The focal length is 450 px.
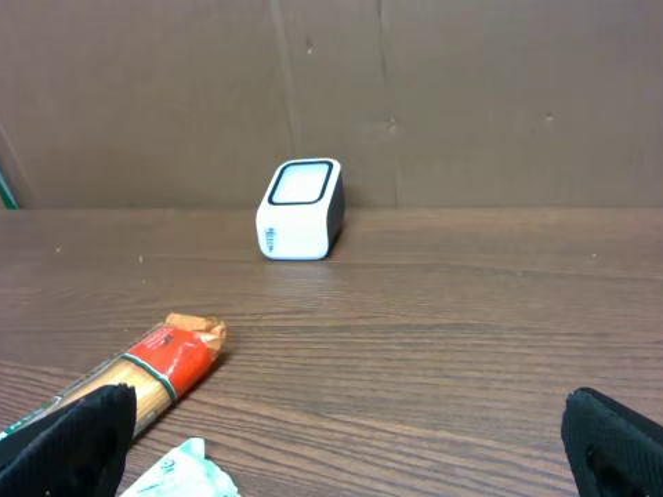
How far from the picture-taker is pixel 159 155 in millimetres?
767

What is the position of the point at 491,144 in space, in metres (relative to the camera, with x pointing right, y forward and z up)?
(0.205, 0.566, 0.134)

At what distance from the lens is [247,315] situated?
1.501ft

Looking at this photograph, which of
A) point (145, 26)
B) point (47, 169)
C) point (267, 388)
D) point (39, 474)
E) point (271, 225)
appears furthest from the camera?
point (47, 169)

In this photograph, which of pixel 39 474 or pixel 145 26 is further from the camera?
pixel 145 26

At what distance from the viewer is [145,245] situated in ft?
2.171

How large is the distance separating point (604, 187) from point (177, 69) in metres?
0.617

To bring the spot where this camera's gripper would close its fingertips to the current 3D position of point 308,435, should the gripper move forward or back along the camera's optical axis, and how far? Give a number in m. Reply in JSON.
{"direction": "forward", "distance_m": 0.215}

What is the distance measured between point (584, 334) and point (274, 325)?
0.273 m

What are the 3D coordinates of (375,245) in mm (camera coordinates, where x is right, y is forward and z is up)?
(54, 552, 4)

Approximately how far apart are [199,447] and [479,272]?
0.311 metres

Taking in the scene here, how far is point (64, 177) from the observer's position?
0.880m

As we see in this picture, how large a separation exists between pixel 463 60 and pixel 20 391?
0.575m

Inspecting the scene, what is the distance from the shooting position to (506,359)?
0.346 m

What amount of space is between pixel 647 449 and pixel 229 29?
0.669 metres

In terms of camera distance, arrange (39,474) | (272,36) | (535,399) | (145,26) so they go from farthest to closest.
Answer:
(145,26) > (272,36) > (535,399) > (39,474)

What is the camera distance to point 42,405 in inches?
15.00

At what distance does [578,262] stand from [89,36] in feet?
2.511

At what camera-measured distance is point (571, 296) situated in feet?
1.320

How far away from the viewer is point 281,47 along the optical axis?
603mm

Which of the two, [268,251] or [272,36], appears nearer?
[268,251]

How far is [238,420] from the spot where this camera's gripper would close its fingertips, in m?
0.266

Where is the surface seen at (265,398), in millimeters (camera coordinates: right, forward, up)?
(-51, 349, -116)

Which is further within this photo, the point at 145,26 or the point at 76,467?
the point at 145,26

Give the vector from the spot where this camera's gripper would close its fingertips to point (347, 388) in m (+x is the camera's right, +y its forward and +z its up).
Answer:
(0.009, 0.250, -0.073)

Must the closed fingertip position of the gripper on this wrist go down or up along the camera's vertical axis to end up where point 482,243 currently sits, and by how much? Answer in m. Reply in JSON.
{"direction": "up", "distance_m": 0.040}

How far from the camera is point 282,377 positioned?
0.367 m
